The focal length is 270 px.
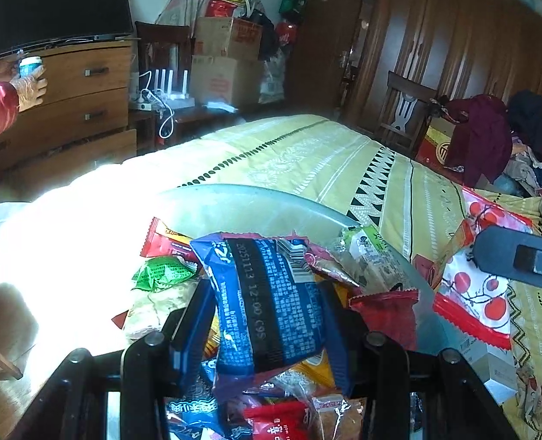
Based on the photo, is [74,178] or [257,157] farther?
[74,178]

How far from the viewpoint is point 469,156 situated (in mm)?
1285

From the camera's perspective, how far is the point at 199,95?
1456 mm

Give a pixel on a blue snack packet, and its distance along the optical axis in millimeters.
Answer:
(265, 300), 95 millimeters

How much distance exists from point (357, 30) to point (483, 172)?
155.4cm

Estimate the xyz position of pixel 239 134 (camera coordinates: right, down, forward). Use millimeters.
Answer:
(-95, -263, 783)

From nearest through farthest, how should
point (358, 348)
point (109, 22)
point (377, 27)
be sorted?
point (358, 348) < point (109, 22) < point (377, 27)

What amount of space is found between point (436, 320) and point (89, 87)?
1154 mm

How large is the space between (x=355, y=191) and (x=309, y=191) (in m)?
0.148

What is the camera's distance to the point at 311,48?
7.123ft

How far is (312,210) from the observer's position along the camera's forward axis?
1.057 feet

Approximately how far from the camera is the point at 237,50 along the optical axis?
1.379 meters

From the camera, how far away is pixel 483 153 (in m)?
1.228

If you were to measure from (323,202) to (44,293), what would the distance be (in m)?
0.541

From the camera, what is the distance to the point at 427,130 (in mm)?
1488

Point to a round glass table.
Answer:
[265,200]

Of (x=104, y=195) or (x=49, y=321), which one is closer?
(x=49, y=321)

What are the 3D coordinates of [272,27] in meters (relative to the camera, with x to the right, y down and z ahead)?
(0.029, -1.580, 1.765)

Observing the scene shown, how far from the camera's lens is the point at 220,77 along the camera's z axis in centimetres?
138.7
